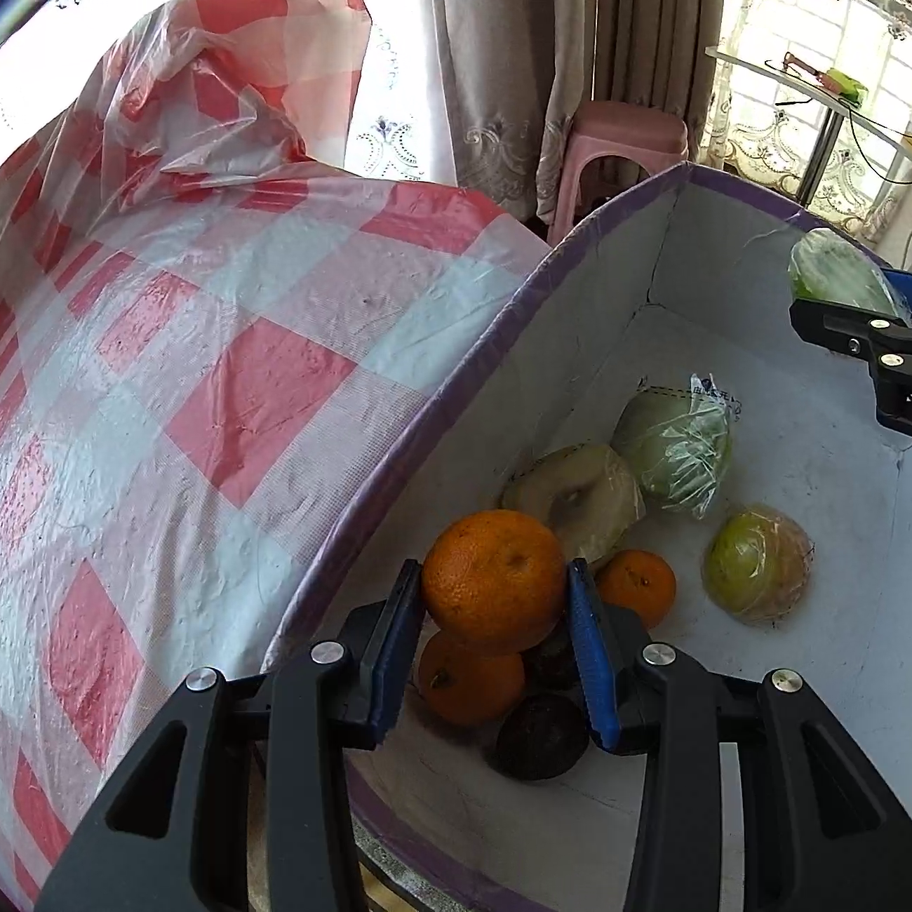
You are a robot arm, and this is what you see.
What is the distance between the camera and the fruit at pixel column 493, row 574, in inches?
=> 4.1
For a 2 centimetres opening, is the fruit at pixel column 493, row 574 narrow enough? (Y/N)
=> N
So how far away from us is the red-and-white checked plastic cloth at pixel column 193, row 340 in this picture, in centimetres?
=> 13.6
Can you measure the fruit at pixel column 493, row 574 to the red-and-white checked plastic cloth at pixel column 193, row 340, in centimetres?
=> 14.6
